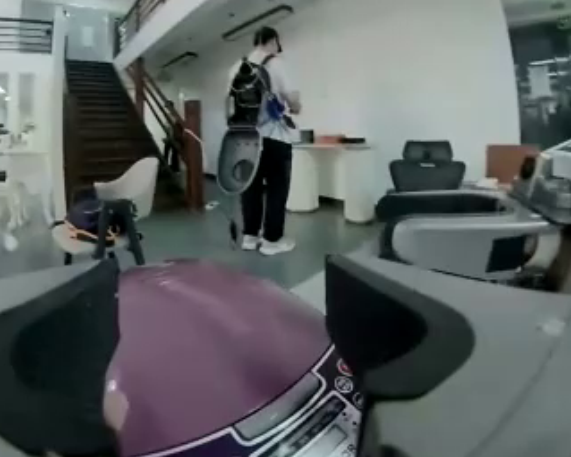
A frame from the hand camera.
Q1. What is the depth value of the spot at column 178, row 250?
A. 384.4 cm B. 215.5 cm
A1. B.

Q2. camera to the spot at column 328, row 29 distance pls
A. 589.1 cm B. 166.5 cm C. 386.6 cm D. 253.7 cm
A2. D.

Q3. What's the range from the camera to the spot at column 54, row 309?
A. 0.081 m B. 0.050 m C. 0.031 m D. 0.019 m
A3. B.

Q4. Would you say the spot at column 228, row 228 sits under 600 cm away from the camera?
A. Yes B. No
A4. A.

